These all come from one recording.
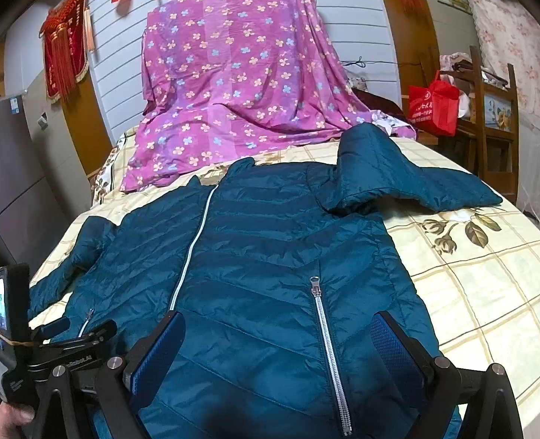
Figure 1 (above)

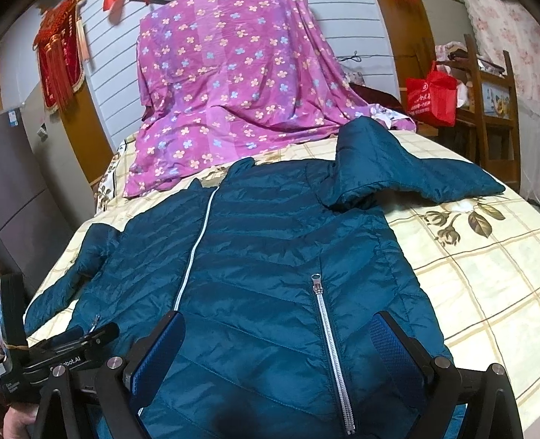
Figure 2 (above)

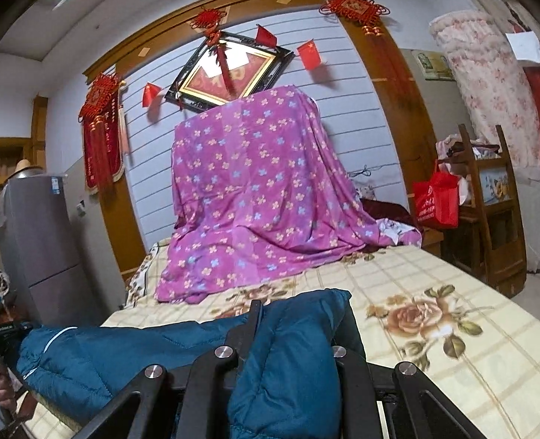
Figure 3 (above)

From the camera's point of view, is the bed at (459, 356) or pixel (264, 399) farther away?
the bed at (459, 356)

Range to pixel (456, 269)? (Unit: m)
0.51 m

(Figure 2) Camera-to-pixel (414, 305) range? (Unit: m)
0.17 m

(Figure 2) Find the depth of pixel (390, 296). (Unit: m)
0.19 m

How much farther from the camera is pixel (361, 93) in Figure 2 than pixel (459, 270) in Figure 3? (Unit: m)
0.52 m

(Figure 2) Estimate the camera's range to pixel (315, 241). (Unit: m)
0.29 m

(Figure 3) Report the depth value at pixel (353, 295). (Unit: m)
0.60 m

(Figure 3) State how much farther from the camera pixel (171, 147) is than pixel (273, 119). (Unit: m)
0.21 m

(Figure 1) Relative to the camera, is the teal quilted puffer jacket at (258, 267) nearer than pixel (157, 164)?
yes

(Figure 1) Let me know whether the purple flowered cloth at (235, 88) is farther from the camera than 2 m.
no

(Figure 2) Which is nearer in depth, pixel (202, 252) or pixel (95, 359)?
pixel (95, 359)

